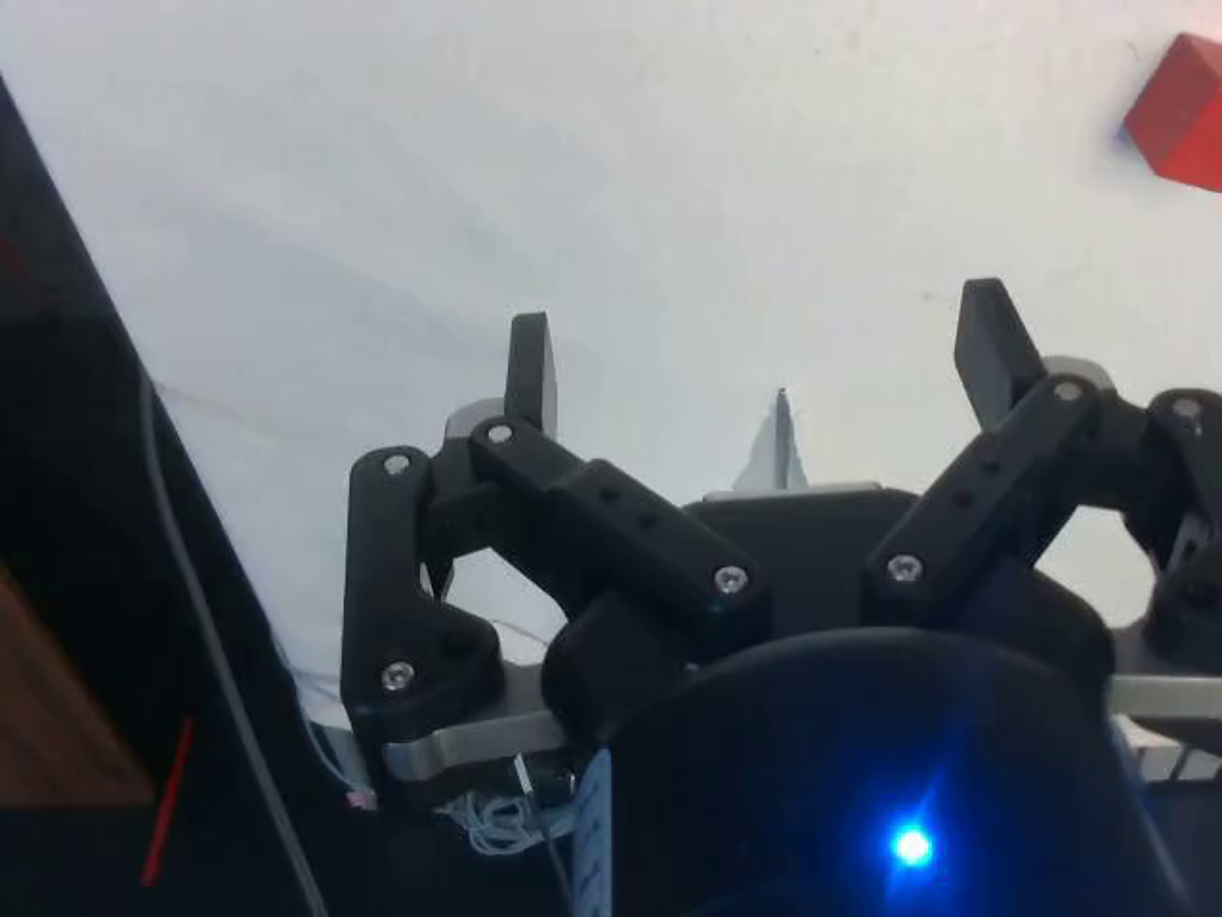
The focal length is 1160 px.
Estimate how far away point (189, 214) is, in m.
0.617
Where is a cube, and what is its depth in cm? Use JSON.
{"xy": [1186, 117], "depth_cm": 52.7}
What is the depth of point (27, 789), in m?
1.116
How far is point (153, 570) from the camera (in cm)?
102.4
